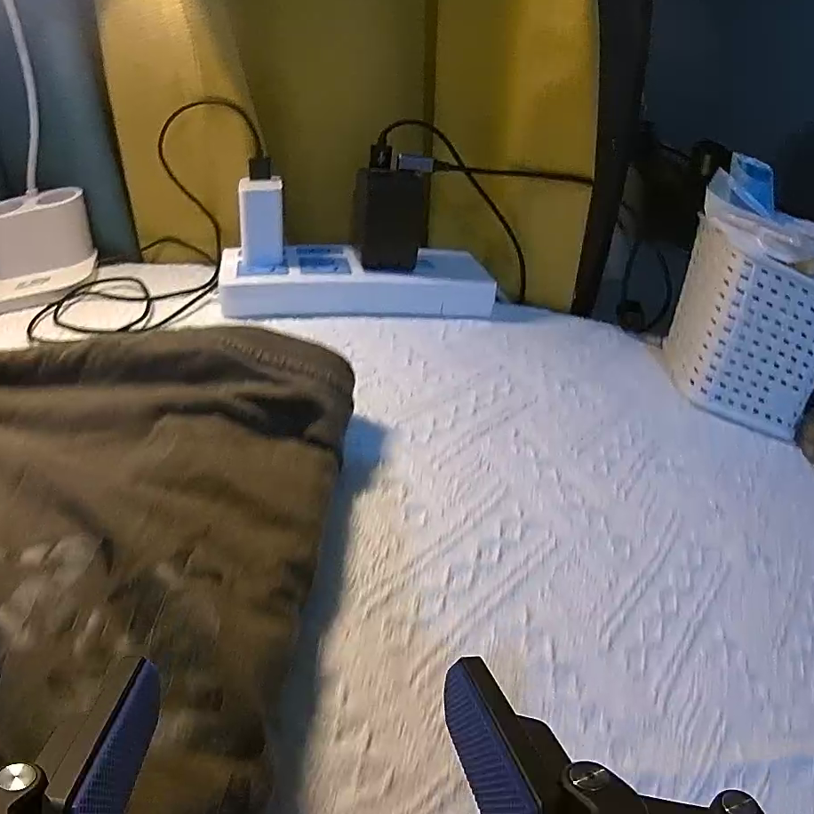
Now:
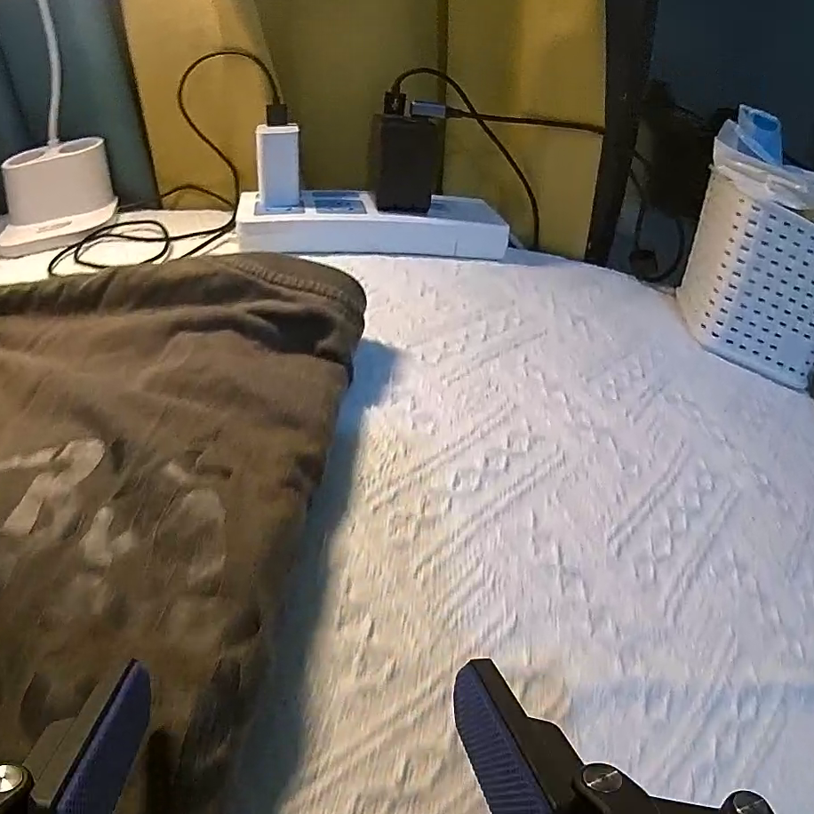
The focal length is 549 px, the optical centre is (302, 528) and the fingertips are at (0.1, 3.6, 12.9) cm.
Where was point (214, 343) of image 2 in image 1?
[201, 430]
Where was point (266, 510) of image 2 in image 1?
[260, 622]
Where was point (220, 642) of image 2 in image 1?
[228, 759]
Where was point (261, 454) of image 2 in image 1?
[252, 558]
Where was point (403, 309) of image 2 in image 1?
[391, 381]
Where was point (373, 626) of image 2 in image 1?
[371, 737]
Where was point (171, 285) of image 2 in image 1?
[153, 362]
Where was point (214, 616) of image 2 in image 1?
[218, 731]
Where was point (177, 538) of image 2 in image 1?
[174, 647]
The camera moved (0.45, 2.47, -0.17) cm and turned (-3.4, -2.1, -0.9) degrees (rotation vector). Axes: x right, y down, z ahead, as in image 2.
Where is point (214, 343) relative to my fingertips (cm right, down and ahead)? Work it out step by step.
Same point in image 1: (201, 430)
Lens distortion: too large to triangulate
Estimated depth ≈ 22.0 cm
Right of the camera ≈ -3.7 cm
Down from the camera ≈ -7.8 cm
Offset = (right, down, depth) - fingertips = (-3.7, -7.8, 22.0) - (0.1, 3.6, 12.9) = (-3.8, -11.4, 9.1) cm
Would closing now pinch that exact spot? no
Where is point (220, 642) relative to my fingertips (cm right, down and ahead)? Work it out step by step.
Same point in image 1: (228, 759)
Lens distortion: too large to triangulate
Estimated depth ≈ 13.5 cm
Right of the camera = (x - centre x) × depth / focal length = (220 - 302) × 13.5 / 549 = -2.0 cm
Down from the camera = (y - centre y) × depth / focal length = (642 - 528) × 13.5 / 549 = 2.8 cm
Offset = (right, down, depth) - fingertips = (-2.0, 2.8, 13.5) - (0.1, 3.6, 12.9) = (-2.1, -0.8, 0.6) cm
Would closing now pinch that exact spot? maybe
